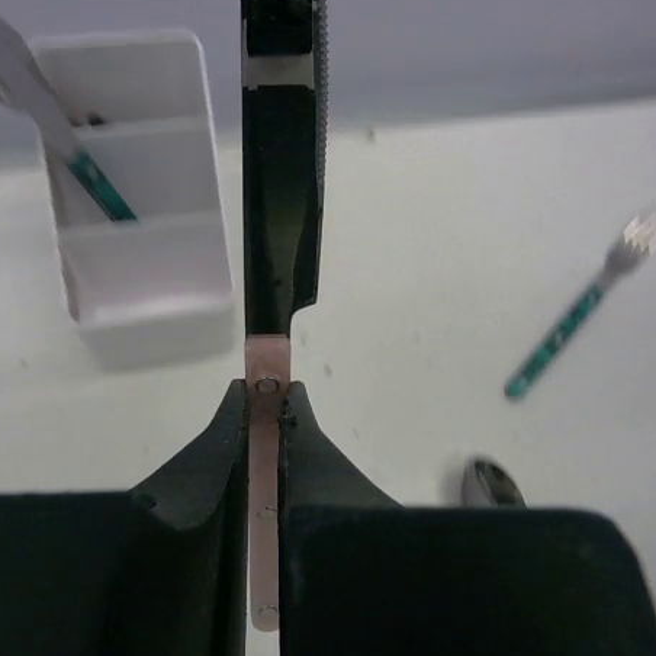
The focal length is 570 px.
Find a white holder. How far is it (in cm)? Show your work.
Pixel: (148, 282)
Endpoints: (114, 34), (156, 362)
Size in pixels = sqrt((156 - 114)**2 + (362 - 34)**2) = 331 px
True size ~ 19.3 cm
Distance = focal length * true size / size in pixels = 570 * 19.3 / 331 = 33.2 cm
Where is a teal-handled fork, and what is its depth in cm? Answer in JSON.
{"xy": [639, 240], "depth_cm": 45.2}
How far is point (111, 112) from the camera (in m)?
0.34
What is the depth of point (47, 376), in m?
0.37
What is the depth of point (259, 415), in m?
0.13
